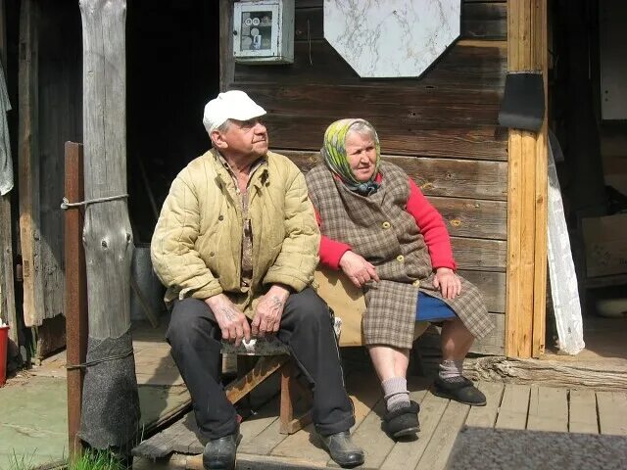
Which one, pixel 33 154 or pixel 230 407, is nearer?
pixel 230 407

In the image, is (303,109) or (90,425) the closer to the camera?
(90,425)

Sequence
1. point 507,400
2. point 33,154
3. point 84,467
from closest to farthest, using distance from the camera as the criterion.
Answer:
point 84,467
point 507,400
point 33,154

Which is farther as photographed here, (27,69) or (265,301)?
(27,69)

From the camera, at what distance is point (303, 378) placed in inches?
153

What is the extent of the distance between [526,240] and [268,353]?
1524 mm

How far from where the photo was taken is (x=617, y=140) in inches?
271

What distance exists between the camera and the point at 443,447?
3.82 m

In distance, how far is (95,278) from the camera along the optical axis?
3820mm

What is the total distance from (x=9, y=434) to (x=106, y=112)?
1644mm

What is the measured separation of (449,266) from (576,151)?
269 centimetres

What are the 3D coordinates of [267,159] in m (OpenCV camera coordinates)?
(-0.20, -0.33, 4.04)

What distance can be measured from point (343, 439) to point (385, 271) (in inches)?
36.5

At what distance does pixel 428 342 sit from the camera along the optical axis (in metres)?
4.89

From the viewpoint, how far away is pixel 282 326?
3842 millimetres

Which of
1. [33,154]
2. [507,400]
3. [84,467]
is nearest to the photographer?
[84,467]

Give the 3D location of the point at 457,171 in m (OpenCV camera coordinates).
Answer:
(0.73, -0.32, 4.68)

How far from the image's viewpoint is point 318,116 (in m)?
4.81

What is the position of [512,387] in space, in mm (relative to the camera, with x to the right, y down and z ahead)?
(1018, 778, 4691)

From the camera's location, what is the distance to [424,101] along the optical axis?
4.67 m

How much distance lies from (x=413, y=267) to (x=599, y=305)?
2.40 meters

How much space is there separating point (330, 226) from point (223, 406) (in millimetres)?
1048

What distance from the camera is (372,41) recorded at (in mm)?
4656
